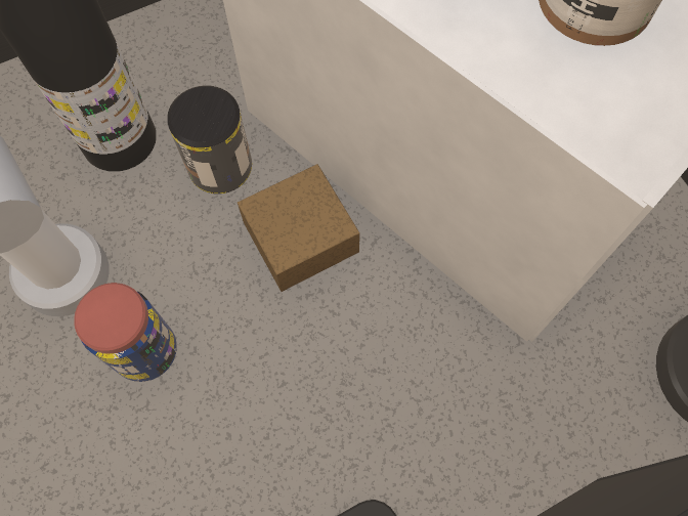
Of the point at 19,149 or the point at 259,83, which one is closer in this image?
the point at 259,83

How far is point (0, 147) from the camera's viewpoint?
59.6 cm

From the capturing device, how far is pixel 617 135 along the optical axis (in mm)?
474

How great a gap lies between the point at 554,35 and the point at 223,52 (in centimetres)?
49.6

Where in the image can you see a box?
[299,226]

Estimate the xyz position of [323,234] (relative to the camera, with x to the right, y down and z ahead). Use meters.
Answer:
(-0.022, -0.024, 0.737)

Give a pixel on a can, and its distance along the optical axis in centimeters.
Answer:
[211, 138], 71.6 centimeters

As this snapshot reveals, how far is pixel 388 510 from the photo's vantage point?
0.679 metres

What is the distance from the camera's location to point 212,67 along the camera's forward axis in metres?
0.881

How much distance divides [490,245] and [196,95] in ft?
1.099

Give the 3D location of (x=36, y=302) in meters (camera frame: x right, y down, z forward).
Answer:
(-0.314, 0.045, 0.731)

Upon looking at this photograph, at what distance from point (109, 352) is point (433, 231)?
32.8cm

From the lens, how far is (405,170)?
66.3 centimetres

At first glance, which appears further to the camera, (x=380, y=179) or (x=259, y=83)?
(x=259, y=83)

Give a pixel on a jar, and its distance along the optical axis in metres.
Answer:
(125, 332), 0.628 metres

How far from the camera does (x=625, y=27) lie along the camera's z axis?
0.477 meters

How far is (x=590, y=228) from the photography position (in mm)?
514

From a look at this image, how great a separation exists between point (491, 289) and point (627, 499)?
335 mm

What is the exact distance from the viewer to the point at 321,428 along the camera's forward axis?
2.353ft
